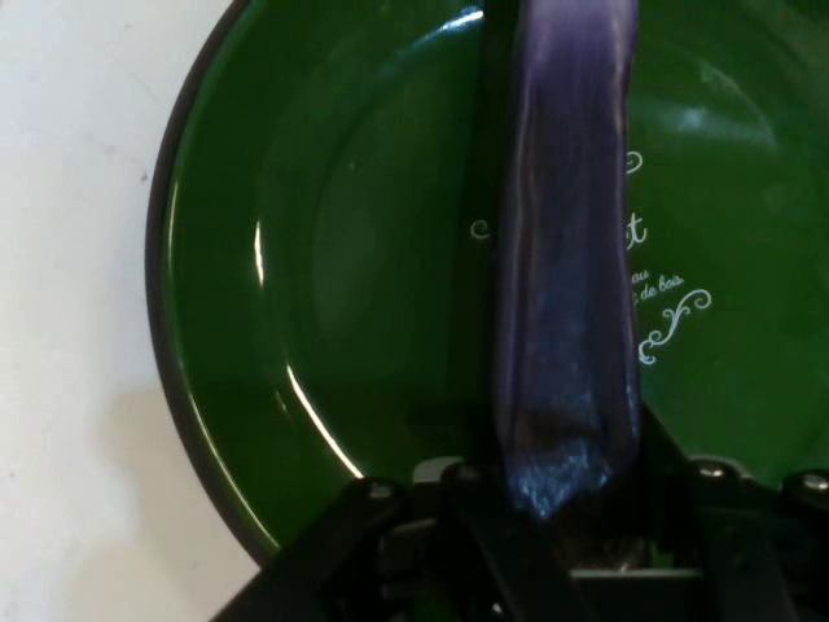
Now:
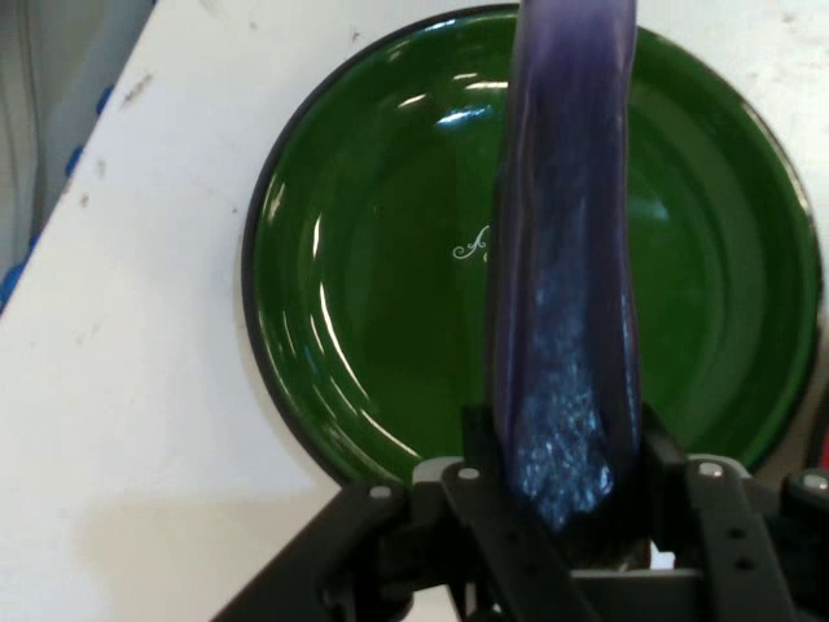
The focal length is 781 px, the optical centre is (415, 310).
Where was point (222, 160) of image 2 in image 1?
[120, 101]
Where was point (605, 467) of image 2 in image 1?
moved
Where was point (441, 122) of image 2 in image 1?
[445, 28]
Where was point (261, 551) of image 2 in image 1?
out of view
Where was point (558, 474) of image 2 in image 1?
moved
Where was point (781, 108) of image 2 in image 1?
out of view
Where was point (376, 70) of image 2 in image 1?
out of view
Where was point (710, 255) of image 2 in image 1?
out of view
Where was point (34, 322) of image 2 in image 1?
out of view
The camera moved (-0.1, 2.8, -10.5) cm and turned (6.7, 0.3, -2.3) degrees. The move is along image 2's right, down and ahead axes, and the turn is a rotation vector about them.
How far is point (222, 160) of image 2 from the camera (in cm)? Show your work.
Match in image 1: (120, 101)
Lens distortion: small
With the camera's turn undone = (120, 101) rotated by (-6.7, -0.3, 2.3) degrees = (129, 185)
Shift in x = 129 − 222 = -93 px
Pixels from centre = 129 − 415 = -286 px
Depth = (focal length × move right − pixels from centre × move ahead) ÷ shift = (781 × (-0.1) − (-286) × (-10.5)) ÷ (-93) = (-78.1 − 3003) ÷ (-93) = -3081.1 ÷ (-93) = 33.1 cm
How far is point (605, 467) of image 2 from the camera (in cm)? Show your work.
Match in image 1: it moved, so can't triangulate
Estimated depth ≈ 15.5 cm
